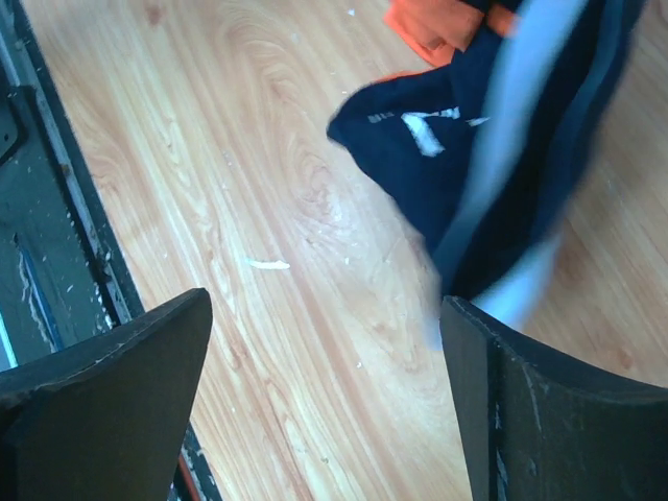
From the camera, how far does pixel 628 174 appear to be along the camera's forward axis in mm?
205

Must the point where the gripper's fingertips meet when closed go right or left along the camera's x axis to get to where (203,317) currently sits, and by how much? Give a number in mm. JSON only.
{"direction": "left", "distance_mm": 38}

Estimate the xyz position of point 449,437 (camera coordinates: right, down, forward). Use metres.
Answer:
(0.062, 0.101, 0.240)

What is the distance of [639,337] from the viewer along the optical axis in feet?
0.667

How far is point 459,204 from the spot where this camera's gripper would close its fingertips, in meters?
0.096

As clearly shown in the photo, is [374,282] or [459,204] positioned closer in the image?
[459,204]

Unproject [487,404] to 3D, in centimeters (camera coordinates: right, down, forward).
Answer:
(3.4, 3.4, 9.7)

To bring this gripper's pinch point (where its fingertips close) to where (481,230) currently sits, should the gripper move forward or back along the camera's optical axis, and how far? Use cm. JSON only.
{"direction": "forward", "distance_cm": 5.7}

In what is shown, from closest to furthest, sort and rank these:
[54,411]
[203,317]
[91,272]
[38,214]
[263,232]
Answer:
[54,411]
[203,317]
[263,232]
[91,272]
[38,214]

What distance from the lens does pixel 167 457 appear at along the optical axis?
0.112 metres

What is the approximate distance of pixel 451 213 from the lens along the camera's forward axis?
0.214 metres

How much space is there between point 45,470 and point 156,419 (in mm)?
39

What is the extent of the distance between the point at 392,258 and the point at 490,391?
0.160 meters

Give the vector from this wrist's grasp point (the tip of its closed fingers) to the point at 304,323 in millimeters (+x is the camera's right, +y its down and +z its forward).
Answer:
(-15, 28, 128)

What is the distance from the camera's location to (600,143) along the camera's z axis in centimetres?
21.0

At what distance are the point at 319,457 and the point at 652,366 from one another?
0.185 meters

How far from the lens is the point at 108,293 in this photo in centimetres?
35.7

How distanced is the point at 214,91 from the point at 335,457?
251 millimetres

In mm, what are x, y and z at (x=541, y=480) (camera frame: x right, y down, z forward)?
(34, 38, 73)

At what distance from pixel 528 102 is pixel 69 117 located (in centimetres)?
35.7

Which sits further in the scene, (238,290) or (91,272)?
(91,272)

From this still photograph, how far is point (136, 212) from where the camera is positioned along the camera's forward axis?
0.339 metres

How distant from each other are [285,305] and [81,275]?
192mm

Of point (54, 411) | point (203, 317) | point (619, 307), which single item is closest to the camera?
point (54, 411)

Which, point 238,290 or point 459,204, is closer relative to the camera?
point 459,204

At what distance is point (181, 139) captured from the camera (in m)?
0.321

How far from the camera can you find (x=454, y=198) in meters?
0.212
